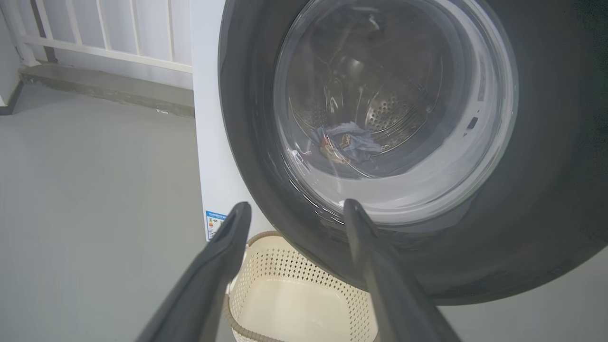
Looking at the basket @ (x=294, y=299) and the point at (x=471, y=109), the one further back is the basket @ (x=294, y=299).
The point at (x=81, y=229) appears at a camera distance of 542 mm.
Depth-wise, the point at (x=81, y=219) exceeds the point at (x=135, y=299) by 121 mm.
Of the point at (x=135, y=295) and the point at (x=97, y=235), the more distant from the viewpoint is the point at (x=97, y=235).
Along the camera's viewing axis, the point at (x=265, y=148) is 384 mm out.
